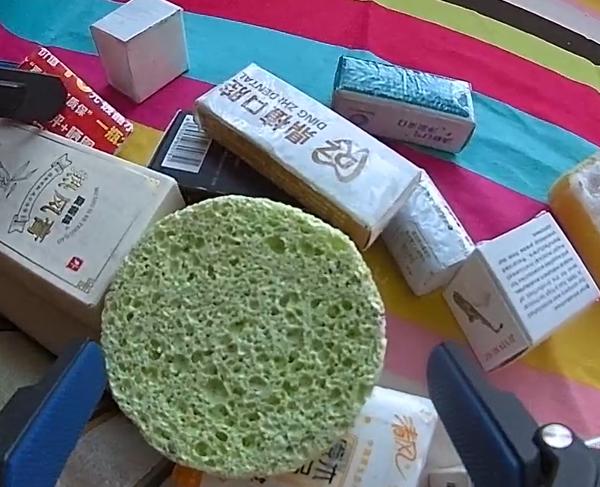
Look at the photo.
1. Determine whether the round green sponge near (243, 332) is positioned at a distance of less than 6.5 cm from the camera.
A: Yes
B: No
B
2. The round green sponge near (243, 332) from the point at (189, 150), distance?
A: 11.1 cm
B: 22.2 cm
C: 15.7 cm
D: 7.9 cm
D
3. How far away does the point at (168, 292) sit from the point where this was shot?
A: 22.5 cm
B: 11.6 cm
B
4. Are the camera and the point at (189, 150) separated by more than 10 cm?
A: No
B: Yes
B
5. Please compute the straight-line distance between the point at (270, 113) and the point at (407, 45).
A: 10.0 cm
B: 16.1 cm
B
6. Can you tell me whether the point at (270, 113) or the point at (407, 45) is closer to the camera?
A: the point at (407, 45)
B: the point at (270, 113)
B
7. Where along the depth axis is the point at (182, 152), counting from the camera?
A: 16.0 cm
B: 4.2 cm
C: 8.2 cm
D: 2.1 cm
A
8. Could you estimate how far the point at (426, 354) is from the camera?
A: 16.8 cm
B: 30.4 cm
A
